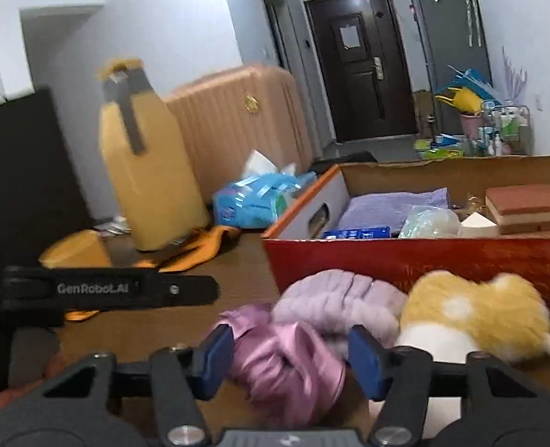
Which of the pink satin scrunchie @ (x=290, y=362) and the purple towel @ (x=390, y=202) is the camera farther from? Answer in a sentence. -> Between the pink satin scrunchie @ (x=290, y=362) and the purple towel @ (x=390, y=202), the object deeper in the scene is the purple towel.
Which is further into the scene, the pale green soft ball @ (x=427, y=221) or the orange-red cardboard box @ (x=456, y=260)? Answer in a sentence. -> Looking at the pale green soft ball @ (x=427, y=221) and the orange-red cardboard box @ (x=456, y=260), the one further back is the pale green soft ball.
If I'm looking through this camera, how far away is the small yellow cup @ (x=77, y=250)? No need to be exact. Answer in a sentence. -> The small yellow cup @ (x=77, y=250) appears at a camera distance of 432 millimeters.
Tell me: the brown sponge @ (x=527, y=208) or the black bag @ (x=6, y=172), which is nearer the camera? Answer in a sentence. -> Measured from the camera, the closer of the brown sponge @ (x=527, y=208) and the black bag @ (x=6, y=172) is the brown sponge.
